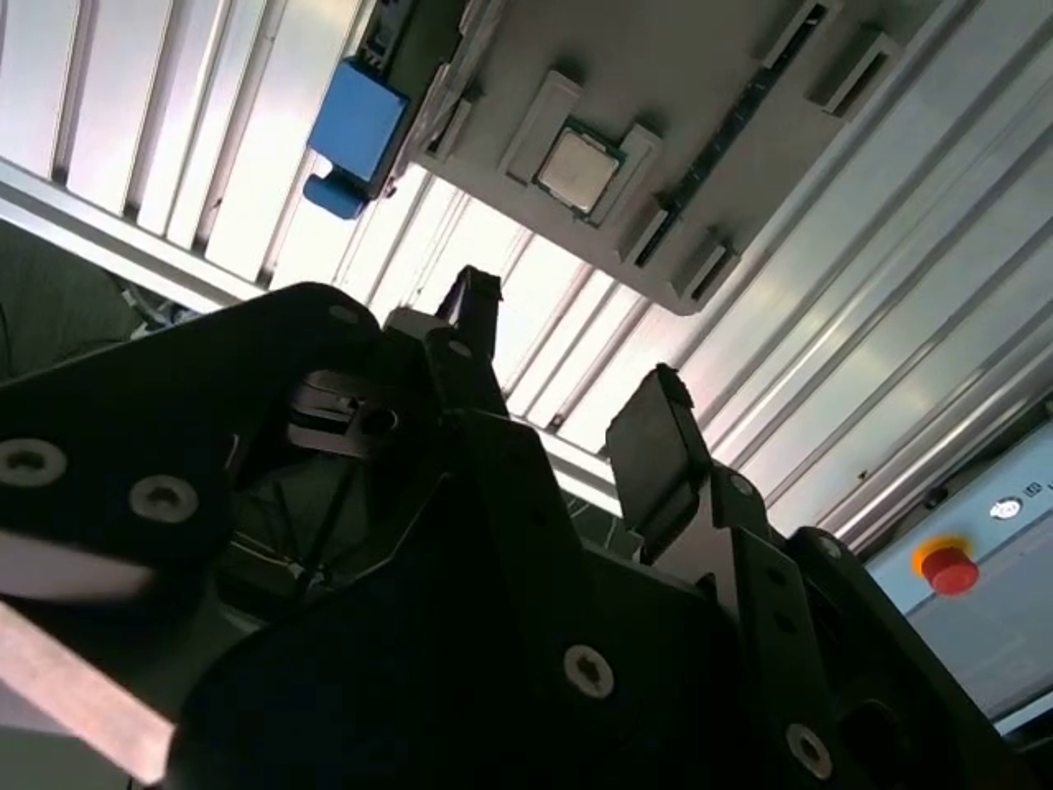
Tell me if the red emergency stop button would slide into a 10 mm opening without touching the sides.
No.

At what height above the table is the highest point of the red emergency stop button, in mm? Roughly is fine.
62 mm.

